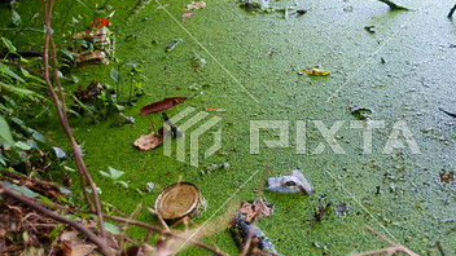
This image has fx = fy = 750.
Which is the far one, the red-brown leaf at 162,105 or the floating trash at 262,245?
red-brown leaf

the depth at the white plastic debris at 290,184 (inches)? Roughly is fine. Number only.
57

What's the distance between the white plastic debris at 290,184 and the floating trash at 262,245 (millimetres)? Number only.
160

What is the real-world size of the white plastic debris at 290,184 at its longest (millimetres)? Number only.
85

